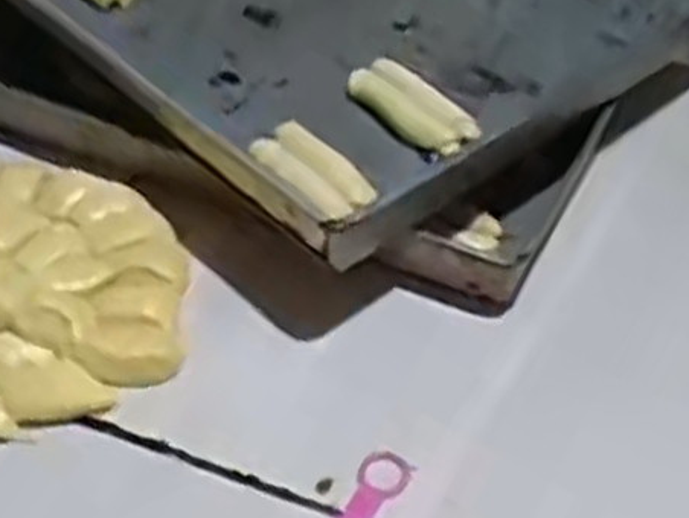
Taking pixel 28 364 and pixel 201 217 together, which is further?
pixel 201 217

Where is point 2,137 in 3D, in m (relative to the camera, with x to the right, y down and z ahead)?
(-0.248, -0.088, 0.857)

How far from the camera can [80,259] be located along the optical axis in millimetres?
729

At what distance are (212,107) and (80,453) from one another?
25.9 cm

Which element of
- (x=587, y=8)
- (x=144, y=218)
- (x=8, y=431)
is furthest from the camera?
(x=587, y=8)

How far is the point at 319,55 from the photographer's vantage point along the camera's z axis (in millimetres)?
855

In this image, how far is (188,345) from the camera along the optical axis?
699 mm

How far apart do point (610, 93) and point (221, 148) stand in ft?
0.898

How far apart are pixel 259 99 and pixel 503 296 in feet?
0.706

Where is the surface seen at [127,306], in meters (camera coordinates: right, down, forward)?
(-0.130, 0.029, 0.701)

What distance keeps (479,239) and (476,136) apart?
0.068 m

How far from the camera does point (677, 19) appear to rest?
92.2cm

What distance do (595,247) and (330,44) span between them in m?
0.251

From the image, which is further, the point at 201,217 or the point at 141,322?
the point at 201,217

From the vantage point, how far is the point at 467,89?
2.697 feet

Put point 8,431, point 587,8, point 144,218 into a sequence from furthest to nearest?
point 587,8 → point 144,218 → point 8,431

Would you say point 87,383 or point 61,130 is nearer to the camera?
point 87,383

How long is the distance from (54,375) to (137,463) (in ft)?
0.258

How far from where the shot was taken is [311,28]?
2.814 ft

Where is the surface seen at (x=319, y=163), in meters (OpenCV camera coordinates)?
(-0.015, -0.059, 0.721)

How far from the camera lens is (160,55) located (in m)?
0.797

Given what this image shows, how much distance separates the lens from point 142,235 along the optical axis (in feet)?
2.430

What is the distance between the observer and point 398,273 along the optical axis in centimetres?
72.9
